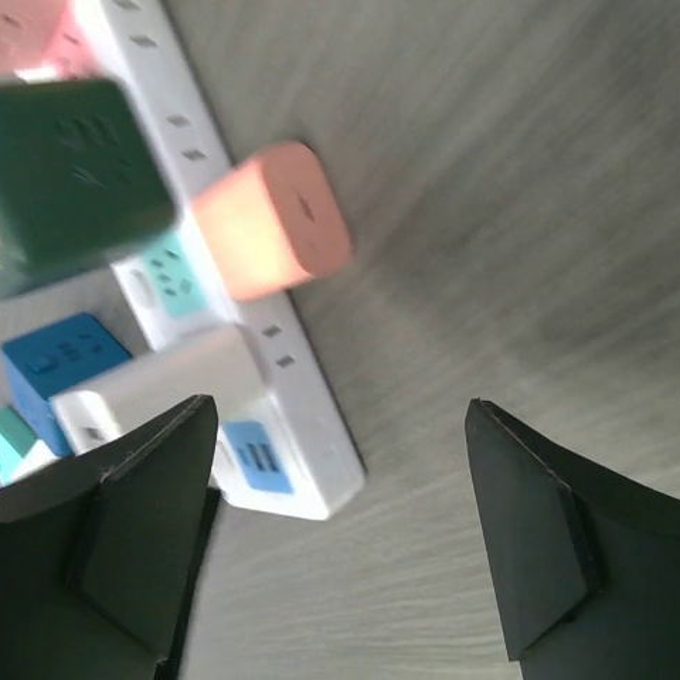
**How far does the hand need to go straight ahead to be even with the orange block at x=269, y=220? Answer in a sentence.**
The gripper's remaining advance to be level with the orange block at x=269, y=220 is 2.2 inches.

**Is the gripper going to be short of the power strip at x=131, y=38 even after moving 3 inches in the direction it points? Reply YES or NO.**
YES

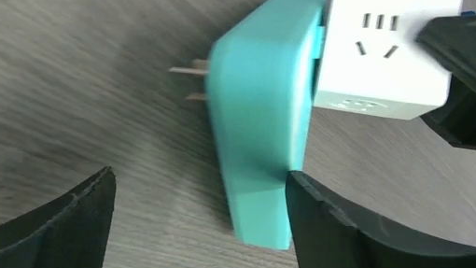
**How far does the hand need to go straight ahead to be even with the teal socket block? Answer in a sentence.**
The gripper's remaining advance to be level with the teal socket block is 0.8 inches.

